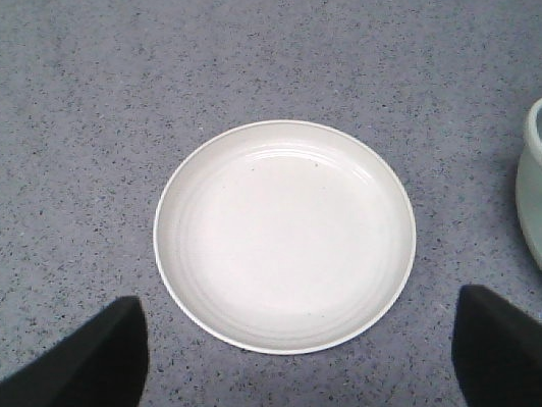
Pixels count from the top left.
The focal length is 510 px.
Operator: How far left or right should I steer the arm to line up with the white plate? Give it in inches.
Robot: left: 0.3 inches
